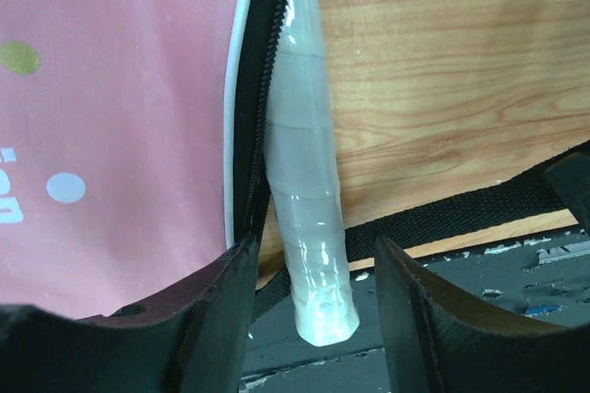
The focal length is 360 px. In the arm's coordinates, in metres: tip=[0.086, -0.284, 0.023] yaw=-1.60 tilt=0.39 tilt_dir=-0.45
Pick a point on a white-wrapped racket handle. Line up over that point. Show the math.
White-wrapped racket handle: at (299, 138)
Spot straight below the gripper: (316, 241)
Error right in the picture: about -0.007 m
Error up in the picture: about 0.046 m
Picture right, in the arm's axes = (cos(yaw), sin(yaw)) = (cos(-1.60), sin(-1.60)) = (-0.029, -1.000)
Picture up, in the arm's axes = (-sin(yaw), cos(yaw)) = (1.000, -0.029)
Move = error right * picture right + error up * picture up = -0.007 * (-0.029, -1.000) + 0.046 * (1.000, -0.029) = (0.046, 0.006) m
New position = tip + move = (0.086, -0.284) + (0.046, 0.006) = (0.132, -0.278) m
Distance to move = sqrt(0.046^2 + 0.006^2) = 0.046 m
Already lined up (within 0.02 m)? 0.046 >= 0.02, so no
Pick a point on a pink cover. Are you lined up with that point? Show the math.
Pink cover: at (94, 73)
Spot straight below the gripper: (316, 241)
Error right in the picture: about -0.074 m
Error up in the picture: about 0.066 m
Picture right, in the arm's axes = (cos(yaw), sin(yaw)) = (cos(-1.60), sin(-1.60)) = (-0.029, -1.000)
Picture up, in the arm's axes = (-sin(yaw), cos(yaw)) = (1.000, -0.029)
Move = error right * picture right + error up * picture up = -0.074 * (-0.029, -1.000) + 0.066 * (1.000, -0.029) = (0.068, 0.072) m
New position = tip + move = (0.086, -0.284) + (0.068, 0.072) = (0.154, -0.212) m
Distance to move = sqrt(0.068^2 + 0.072^2) = 0.099 m
Lined up (within 0.02 m)? 0.099 >= 0.02, so no
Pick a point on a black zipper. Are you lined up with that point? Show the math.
Black zipper: at (260, 44)
Spot straight below the gripper: (316, 241)
Error right in the picture: about -0.018 m
Error up in the picture: about 0.076 m
Picture right, in the arm's axes = (cos(yaw), sin(yaw)) = (cos(-1.60), sin(-1.60)) = (-0.029, -1.000)
Picture up, in the arm's axes = (-sin(yaw), cos(yaw)) = (1.000, -0.029)
Move = error right * picture right + error up * picture up = -0.018 * (-0.029, -1.000) + 0.076 * (1.000, -0.029) = (0.077, 0.016) m
New position = tip + move = (0.086, -0.284) + (0.077, 0.016) = (0.163, -0.268) m
Distance to move = sqrt(0.077^2 + 0.016^2) = 0.079 m
Lined up (within 0.02 m)? 0.079 >= 0.02, so no
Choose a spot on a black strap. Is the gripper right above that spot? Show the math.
Black strap: at (521, 198)
Spot straight below the gripper: (316, 241)
Error right in the picture: about 0.090 m
Error up in the picture: about 0.016 m
Picture right, in the arm's axes = (cos(yaw), sin(yaw)) = (cos(-1.60), sin(-1.60)) = (-0.029, -1.000)
Picture up, in the arm's axes = (-sin(yaw), cos(yaw)) = (1.000, -0.029)
Move = error right * picture right + error up * picture up = 0.090 * (-0.029, -1.000) + 0.016 * (1.000, -0.029) = (0.013, -0.090) m
New position = tip + move = (0.086, -0.284) + (0.013, -0.090) = (0.099, -0.374) m
Distance to move = sqrt(0.013^2 + (-0.090)^2) = 0.091 m
Lined up (within 0.02 m)? 0.091 >= 0.02, so no
